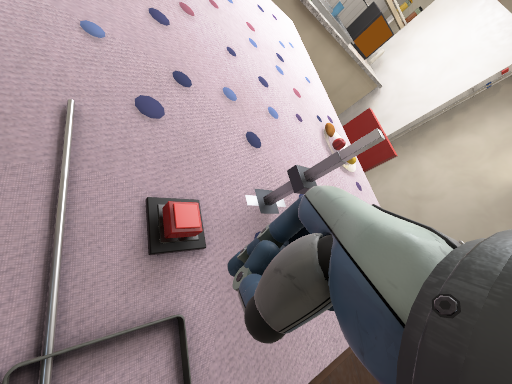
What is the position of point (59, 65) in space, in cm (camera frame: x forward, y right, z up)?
(38.8, -35.2, 22.7)

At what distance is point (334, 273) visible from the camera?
64 millimetres

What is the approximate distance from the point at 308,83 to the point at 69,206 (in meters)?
1.35

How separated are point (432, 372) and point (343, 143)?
1.16m

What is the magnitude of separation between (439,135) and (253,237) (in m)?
3.40

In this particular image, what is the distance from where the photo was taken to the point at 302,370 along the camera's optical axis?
44.0 cm

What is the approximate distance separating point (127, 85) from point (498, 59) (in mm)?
3438

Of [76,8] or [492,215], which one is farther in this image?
[492,215]

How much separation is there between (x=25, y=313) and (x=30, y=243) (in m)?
0.08

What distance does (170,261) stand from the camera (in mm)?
366

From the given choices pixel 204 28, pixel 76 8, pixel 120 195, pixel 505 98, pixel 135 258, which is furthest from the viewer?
pixel 505 98

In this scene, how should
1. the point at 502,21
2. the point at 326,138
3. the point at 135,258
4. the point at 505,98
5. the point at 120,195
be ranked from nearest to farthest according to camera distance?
the point at 135,258
the point at 120,195
the point at 326,138
the point at 502,21
the point at 505,98

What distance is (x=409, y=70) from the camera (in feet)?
9.12

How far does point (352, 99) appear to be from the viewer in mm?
3147

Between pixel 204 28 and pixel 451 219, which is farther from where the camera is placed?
pixel 451 219

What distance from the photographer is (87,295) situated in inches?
11.12

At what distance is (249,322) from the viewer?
8.5cm

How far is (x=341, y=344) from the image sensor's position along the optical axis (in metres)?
0.54

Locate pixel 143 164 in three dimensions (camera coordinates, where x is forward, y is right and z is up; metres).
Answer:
(0.410, -0.213, 0.052)

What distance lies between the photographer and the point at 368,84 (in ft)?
9.64

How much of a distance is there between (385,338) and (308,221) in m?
0.05

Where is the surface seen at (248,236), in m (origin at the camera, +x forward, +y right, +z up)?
(0.499, -0.017, -0.103)

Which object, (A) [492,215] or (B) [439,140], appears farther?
(B) [439,140]
